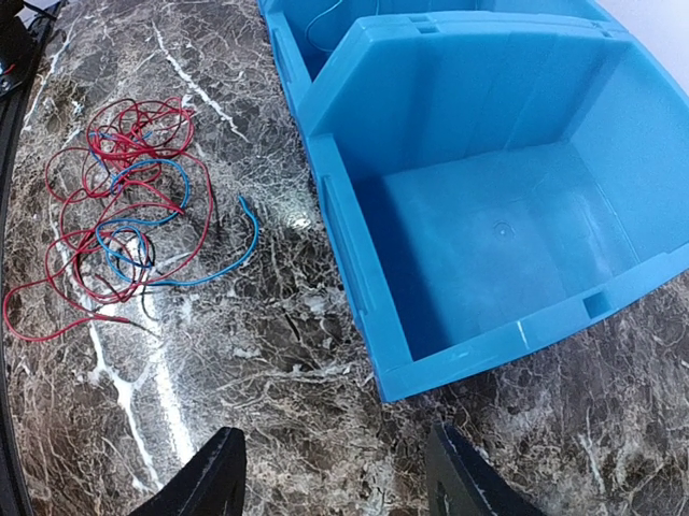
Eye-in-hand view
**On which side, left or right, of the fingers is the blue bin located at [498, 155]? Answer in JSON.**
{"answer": "right"}

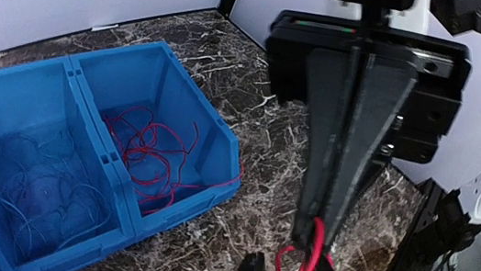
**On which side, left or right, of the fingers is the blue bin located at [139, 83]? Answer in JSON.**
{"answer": "left"}

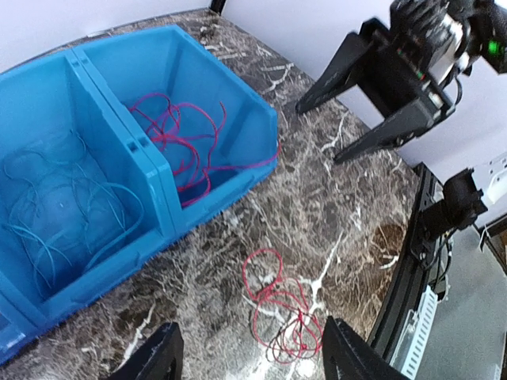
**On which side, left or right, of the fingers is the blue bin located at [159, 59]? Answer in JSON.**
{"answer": "left"}

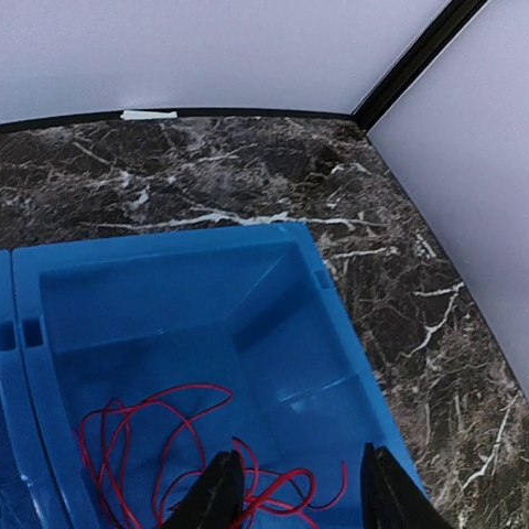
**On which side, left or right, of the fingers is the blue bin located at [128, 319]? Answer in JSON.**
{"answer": "left"}

